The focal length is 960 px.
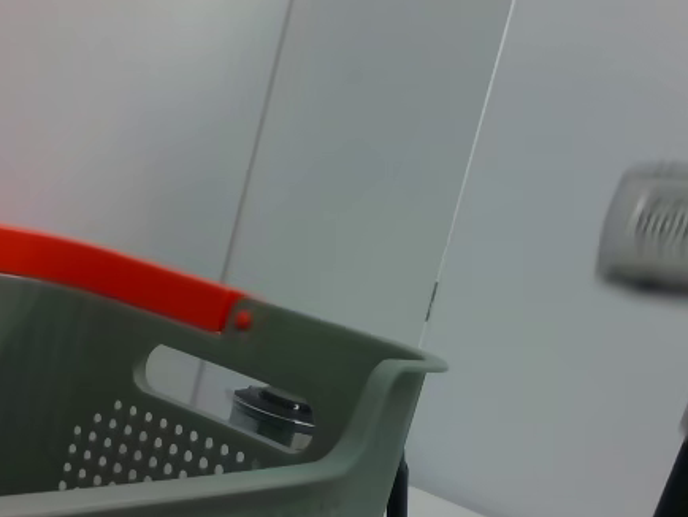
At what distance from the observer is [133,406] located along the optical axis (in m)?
0.489

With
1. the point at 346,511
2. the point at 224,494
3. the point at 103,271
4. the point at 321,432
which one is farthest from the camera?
the point at 103,271

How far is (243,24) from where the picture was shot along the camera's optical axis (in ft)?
2.112

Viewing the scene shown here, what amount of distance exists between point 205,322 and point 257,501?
0.662 ft

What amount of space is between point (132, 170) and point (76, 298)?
0.110 metres

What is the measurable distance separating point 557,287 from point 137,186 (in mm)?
499

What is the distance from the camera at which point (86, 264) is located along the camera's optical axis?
508 millimetres

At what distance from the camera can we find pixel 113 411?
1.613 ft

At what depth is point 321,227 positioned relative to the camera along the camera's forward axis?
2.573ft

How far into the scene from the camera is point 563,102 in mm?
974

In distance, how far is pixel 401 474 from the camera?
0.599 m

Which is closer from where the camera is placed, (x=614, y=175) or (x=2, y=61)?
(x=2, y=61)

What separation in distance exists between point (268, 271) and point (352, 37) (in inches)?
7.65

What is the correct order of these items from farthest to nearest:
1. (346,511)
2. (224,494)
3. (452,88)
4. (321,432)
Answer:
(452,88)
(321,432)
(346,511)
(224,494)

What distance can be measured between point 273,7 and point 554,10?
1.379 ft

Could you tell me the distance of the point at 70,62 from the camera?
1.737 feet

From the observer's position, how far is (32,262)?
50.1cm

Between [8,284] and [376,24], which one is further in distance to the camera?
[376,24]

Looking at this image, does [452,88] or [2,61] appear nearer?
[2,61]

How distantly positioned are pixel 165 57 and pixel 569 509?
0.586 metres

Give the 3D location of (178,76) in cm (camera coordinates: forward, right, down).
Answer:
(60.2, -10.3, -11.2)

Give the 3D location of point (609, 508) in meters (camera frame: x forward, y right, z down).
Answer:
(0.903, 0.246, 0.233)

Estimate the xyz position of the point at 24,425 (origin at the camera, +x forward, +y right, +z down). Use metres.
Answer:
(0.497, -0.167, 0.087)
